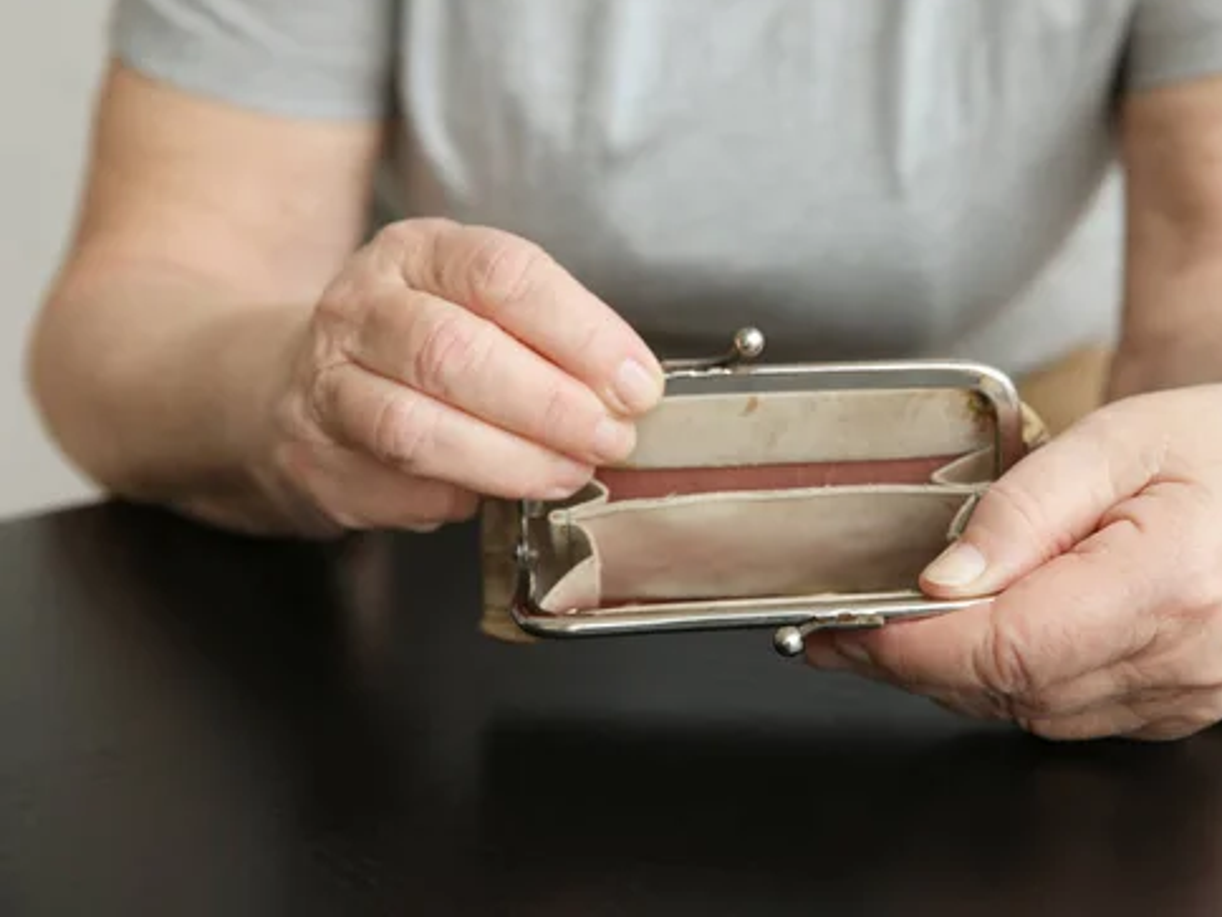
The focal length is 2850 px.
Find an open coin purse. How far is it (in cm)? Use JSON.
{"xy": [761, 501], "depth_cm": 58.6}
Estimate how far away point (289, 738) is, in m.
0.59
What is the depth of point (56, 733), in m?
0.59
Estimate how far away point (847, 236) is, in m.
0.79
